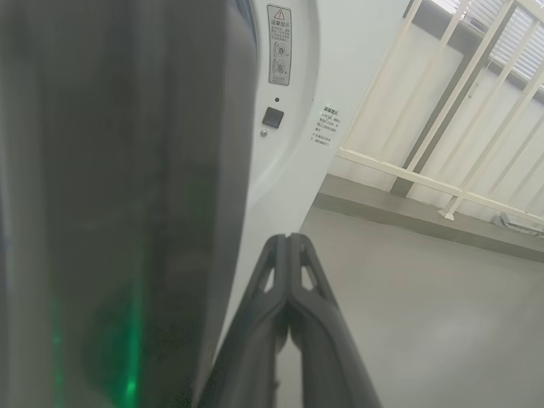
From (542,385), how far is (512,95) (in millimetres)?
1215

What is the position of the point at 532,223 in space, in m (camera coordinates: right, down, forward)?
(1.501, 0.111, 1.912)

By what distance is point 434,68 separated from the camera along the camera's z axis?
143.1cm

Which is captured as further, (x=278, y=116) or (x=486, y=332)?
(x=486, y=332)

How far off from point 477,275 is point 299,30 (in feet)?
4.853

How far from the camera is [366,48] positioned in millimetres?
407

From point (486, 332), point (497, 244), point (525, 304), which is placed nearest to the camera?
point (486, 332)

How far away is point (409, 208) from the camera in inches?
67.29

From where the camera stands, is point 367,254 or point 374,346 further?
point 367,254

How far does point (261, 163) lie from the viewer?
465mm

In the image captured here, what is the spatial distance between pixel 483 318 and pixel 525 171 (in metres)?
1.000

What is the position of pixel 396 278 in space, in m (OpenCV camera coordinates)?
(0.429, 0.259, 1.191)

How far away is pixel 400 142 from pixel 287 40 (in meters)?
1.316

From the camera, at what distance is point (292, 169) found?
0.464m

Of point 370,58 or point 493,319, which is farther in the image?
point 493,319

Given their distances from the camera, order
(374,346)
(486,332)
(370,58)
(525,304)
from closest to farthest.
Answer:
(370,58) < (374,346) < (486,332) < (525,304)

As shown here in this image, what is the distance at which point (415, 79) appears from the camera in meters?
1.444

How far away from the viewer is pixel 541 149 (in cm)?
169.0

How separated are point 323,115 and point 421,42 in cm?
120.1

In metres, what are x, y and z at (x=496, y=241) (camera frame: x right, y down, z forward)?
(1.173, 0.196, 1.756)

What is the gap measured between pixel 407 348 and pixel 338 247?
1.396 feet

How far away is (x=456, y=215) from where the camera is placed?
1803 mm

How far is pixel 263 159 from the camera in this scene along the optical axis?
0.463m
